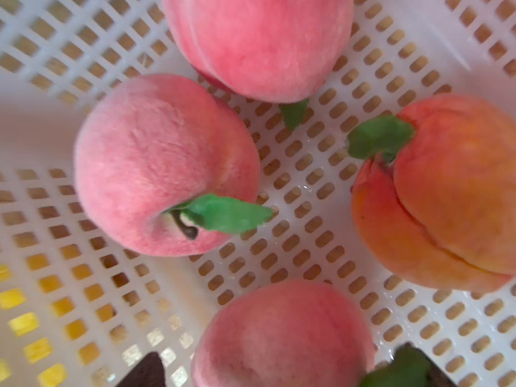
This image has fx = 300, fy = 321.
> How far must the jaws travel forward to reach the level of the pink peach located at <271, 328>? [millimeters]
6
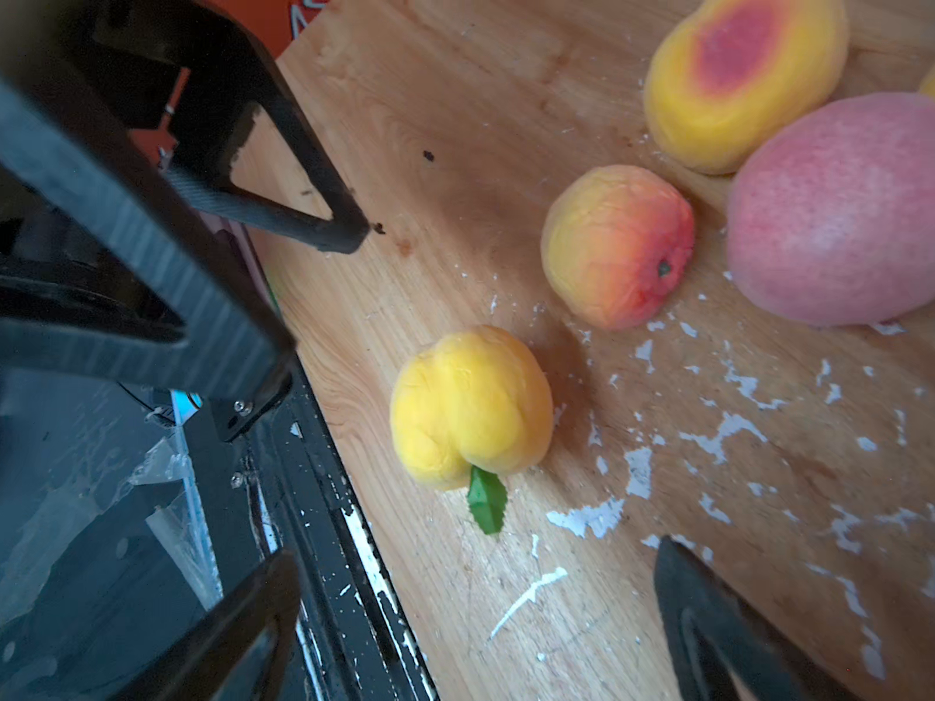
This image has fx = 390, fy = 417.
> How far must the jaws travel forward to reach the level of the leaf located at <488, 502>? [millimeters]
60
